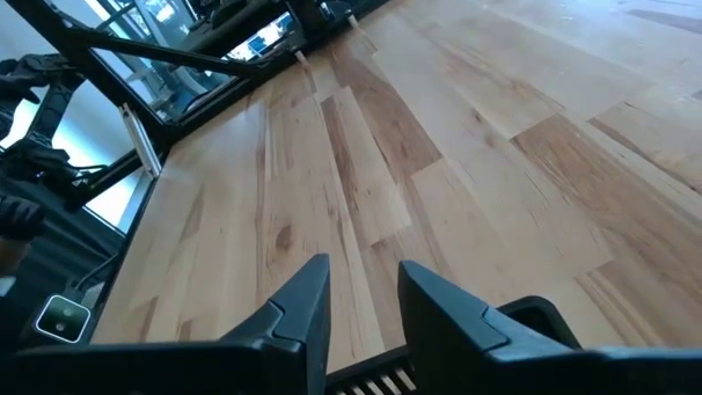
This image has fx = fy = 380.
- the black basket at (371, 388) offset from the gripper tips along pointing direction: 2.4 centimetres.
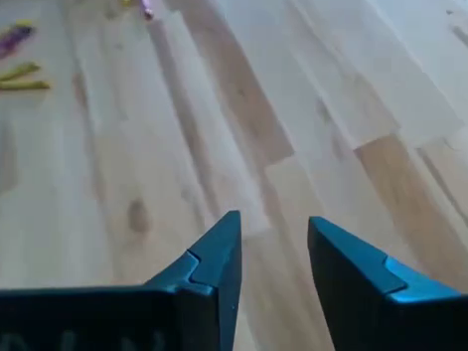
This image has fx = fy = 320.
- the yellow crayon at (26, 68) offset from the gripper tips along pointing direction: 31.5 centimetres.
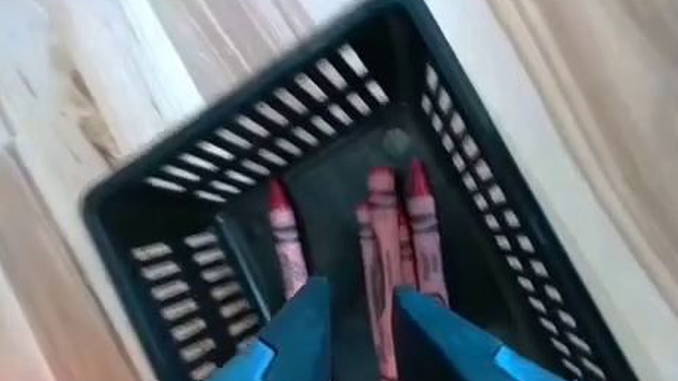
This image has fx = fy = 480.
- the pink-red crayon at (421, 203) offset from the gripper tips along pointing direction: 5.5 centimetres.
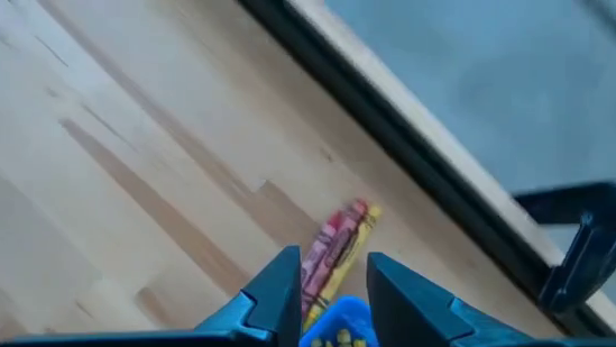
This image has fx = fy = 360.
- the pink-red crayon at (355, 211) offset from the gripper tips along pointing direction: 12.9 centimetres.
